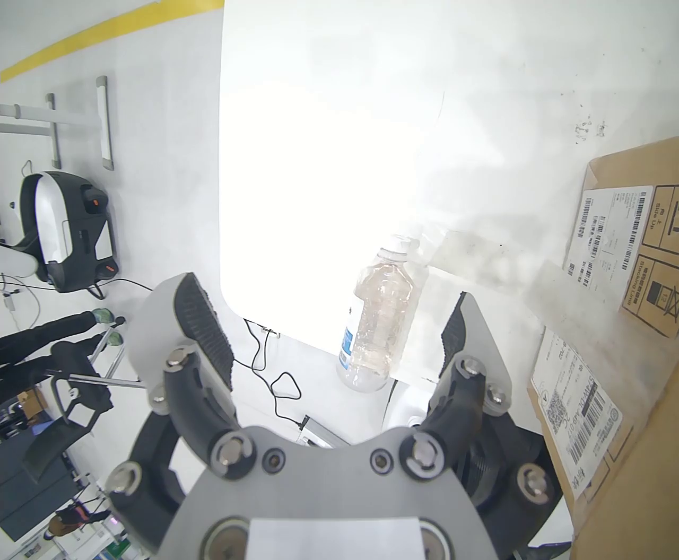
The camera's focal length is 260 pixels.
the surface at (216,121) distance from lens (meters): 1.037
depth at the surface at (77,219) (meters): 1.295
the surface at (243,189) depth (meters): 0.351
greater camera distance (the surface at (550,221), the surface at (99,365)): surface at (99,365)
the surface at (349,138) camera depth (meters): 0.276
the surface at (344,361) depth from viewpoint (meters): 0.292
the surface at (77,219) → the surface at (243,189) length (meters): 1.584
